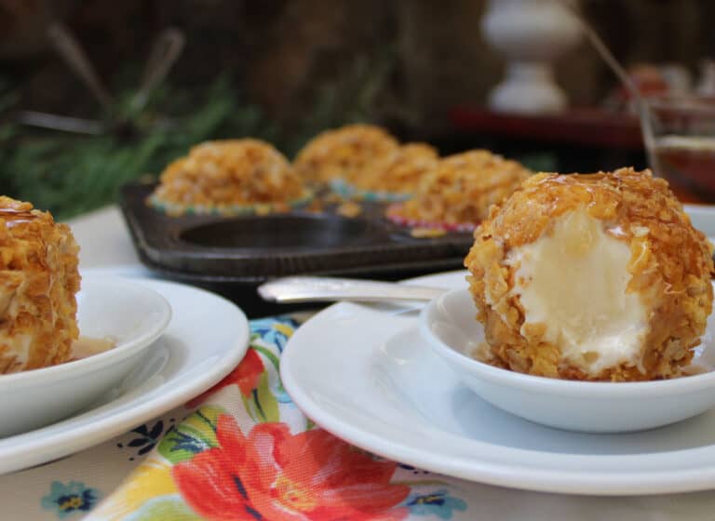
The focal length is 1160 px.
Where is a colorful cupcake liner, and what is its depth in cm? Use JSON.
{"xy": [225, 207], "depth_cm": 63.3}
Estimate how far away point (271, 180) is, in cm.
65.5
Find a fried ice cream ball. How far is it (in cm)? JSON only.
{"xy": [591, 278], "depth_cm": 34.5}
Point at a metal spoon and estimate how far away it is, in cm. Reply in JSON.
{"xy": [342, 289], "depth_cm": 42.7}
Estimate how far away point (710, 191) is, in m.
0.535
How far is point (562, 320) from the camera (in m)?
0.347
